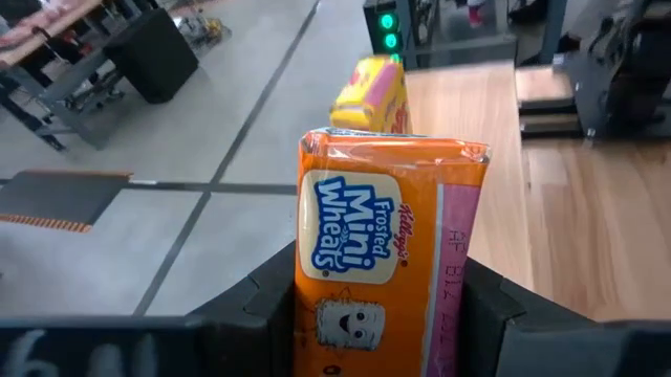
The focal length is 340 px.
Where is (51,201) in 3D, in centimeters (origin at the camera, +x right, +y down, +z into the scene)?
(-211.2, 7.5, 247.8)

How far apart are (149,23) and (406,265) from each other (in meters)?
3.402

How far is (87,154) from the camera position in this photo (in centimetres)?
278.0

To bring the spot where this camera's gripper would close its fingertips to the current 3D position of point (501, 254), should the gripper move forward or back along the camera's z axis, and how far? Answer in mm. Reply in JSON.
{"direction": "forward", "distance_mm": 170}

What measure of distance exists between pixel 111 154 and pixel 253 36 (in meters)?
1.702

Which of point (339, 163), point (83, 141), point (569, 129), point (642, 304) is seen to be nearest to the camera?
point (339, 163)

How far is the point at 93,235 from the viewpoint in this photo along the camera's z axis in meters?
2.080

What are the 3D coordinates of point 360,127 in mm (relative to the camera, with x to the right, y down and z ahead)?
(17, -49, 259)

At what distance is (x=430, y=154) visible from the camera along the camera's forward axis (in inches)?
2.74

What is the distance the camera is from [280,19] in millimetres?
3412

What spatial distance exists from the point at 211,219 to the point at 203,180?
34.8cm

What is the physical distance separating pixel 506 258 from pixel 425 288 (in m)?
0.240

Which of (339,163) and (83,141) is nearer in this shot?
(339,163)

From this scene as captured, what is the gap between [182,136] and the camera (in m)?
2.510

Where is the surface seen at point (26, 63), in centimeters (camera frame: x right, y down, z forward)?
(-236.6, -97.5, 255.8)

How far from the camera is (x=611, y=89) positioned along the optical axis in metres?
0.466

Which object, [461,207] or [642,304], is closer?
[461,207]

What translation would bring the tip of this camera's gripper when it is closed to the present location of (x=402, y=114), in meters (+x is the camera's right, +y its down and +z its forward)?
(0.047, -0.088, 0.195)

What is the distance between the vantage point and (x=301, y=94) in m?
2.381

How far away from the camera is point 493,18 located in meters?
1.952

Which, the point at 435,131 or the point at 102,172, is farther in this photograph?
the point at 102,172

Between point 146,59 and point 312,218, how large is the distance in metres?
3.292

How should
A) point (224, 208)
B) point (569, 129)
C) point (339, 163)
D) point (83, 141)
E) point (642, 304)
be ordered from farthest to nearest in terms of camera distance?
1. point (83, 141)
2. point (224, 208)
3. point (569, 129)
4. point (642, 304)
5. point (339, 163)

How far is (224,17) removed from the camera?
12.840ft

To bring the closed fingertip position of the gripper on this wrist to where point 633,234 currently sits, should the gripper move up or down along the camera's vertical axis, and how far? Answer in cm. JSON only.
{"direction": "down", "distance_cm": 3.2}

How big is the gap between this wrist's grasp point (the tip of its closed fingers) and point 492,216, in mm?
233

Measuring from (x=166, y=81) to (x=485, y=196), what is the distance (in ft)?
10.631
